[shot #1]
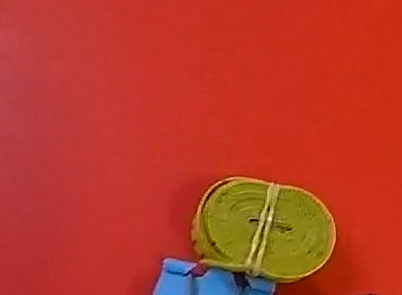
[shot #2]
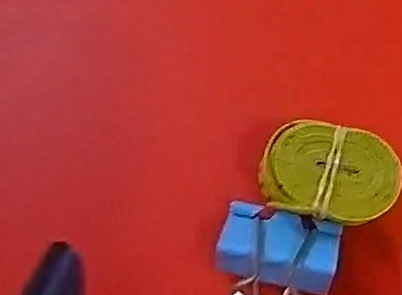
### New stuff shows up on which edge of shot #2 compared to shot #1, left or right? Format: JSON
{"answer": "left"}

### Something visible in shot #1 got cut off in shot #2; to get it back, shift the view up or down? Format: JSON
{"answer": "up"}

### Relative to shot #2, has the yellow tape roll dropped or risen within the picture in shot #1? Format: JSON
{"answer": "dropped"}

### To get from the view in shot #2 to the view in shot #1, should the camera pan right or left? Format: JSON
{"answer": "right"}

